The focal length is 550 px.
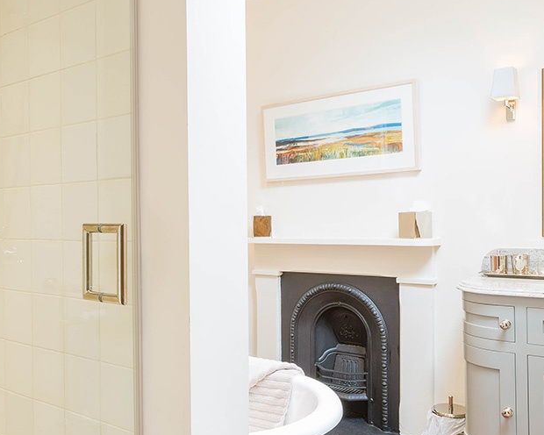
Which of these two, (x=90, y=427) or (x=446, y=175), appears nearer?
(x=90, y=427)

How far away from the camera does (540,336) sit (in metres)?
2.40

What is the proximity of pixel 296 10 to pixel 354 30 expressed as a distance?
482 millimetres

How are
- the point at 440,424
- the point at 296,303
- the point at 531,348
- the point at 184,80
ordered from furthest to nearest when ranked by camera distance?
1. the point at 296,303
2. the point at 440,424
3. the point at 531,348
4. the point at 184,80

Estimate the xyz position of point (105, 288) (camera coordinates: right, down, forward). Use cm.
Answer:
(-33, 14, 107)

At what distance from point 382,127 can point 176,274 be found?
258 centimetres

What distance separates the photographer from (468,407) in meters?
2.62

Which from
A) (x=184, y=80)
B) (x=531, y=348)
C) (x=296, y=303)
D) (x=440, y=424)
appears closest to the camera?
(x=184, y=80)

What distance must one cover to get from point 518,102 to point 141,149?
8.20 ft

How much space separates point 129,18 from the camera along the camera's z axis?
40.6 inches

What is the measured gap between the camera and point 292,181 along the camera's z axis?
3.71m

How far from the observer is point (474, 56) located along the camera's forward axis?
10.1 feet

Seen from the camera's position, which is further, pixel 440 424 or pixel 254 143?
pixel 254 143

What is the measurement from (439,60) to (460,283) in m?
1.27

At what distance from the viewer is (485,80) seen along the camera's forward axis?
3056mm

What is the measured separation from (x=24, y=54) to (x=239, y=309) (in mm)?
747

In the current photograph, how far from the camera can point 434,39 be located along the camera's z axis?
10.5 feet

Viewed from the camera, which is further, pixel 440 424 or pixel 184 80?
pixel 440 424

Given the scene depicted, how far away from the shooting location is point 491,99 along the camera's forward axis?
9.98ft

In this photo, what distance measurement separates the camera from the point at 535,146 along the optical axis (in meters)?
2.93

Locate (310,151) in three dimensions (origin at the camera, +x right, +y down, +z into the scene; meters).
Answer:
(0.24, -0.43, 3.62)

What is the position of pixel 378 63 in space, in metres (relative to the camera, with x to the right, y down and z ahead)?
(0.63, -0.92, 3.40)

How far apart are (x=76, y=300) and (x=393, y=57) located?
8.94 ft
